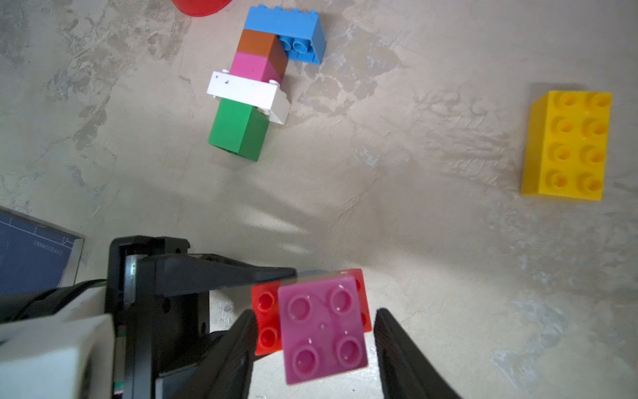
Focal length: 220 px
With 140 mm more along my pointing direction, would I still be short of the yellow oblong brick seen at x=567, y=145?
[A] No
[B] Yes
A
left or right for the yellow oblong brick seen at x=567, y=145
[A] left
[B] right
B
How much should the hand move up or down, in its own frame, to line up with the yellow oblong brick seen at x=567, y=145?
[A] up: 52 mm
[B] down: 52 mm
A
